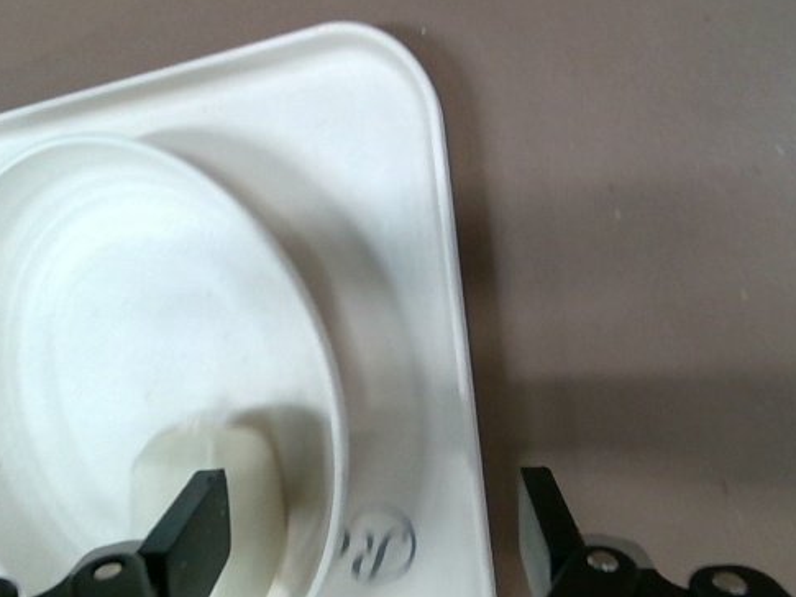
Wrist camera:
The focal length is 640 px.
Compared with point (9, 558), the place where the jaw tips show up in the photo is higher.
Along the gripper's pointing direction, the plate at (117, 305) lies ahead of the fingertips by 3.4 in.
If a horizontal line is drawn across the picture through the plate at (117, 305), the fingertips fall below it.
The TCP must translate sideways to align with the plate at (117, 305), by 4.1 in left.
